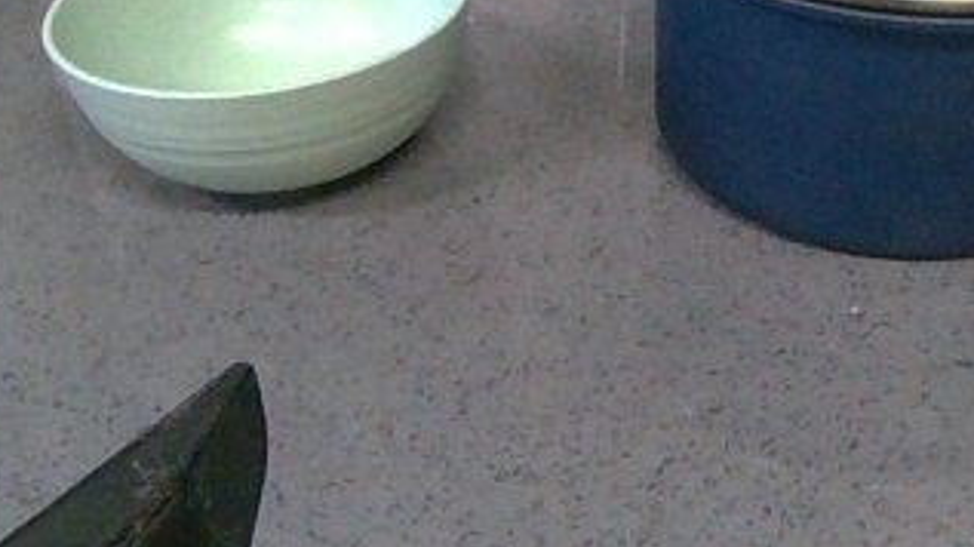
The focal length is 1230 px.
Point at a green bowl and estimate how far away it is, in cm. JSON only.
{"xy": [259, 53], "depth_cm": 45.3}
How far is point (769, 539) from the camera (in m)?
0.28
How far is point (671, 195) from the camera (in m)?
0.40
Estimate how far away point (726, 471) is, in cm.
29.8
